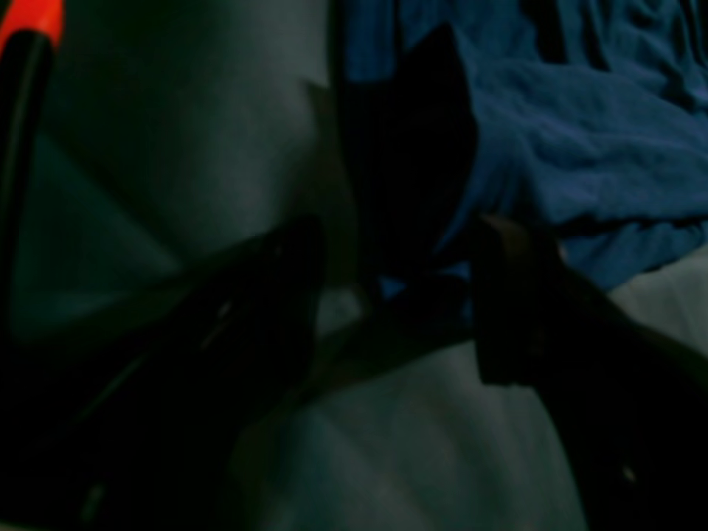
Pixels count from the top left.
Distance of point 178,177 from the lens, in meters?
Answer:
0.105 meters
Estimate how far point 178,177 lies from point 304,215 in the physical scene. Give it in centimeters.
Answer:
3.3 centimeters
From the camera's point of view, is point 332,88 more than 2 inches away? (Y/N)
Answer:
Y
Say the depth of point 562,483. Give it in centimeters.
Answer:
16.9 centimeters
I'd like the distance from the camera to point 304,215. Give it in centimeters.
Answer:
11.9 centimeters
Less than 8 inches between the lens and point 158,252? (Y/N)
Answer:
Y
